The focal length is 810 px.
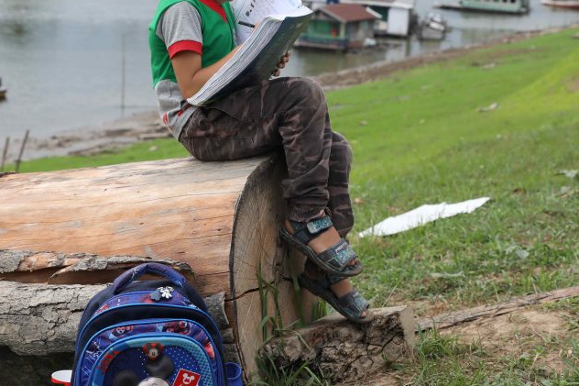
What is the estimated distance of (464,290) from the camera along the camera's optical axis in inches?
179

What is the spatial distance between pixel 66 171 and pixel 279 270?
1.19 metres

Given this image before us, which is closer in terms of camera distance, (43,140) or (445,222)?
(445,222)

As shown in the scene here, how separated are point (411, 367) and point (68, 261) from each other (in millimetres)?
1451

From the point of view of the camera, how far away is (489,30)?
54.0 metres

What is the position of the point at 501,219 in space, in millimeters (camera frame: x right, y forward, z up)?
(1526, 5809, -191)

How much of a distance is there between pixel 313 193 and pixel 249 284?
46 cm

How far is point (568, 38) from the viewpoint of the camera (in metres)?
36.8

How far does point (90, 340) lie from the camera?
249 cm

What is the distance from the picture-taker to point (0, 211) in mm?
3405

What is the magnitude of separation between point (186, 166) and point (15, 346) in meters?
1.07

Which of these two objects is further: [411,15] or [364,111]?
[411,15]

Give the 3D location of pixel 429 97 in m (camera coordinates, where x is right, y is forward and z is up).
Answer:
(3.92, 22.51, 2.67)

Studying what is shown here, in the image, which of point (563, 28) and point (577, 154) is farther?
point (563, 28)

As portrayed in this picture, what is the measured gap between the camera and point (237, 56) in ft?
10.3

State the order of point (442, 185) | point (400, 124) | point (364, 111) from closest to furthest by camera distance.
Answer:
point (442, 185)
point (400, 124)
point (364, 111)

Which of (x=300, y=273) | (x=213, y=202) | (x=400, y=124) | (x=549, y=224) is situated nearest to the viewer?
(x=213, y=202)

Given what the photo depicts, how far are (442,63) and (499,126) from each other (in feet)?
69.4

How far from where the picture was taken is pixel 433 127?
16.7 m

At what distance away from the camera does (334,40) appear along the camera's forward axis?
4283 cm

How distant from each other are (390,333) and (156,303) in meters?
1.28

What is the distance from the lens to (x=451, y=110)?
1948 cm

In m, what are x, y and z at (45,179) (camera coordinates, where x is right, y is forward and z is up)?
(-1.12, 3.76, 0.06)
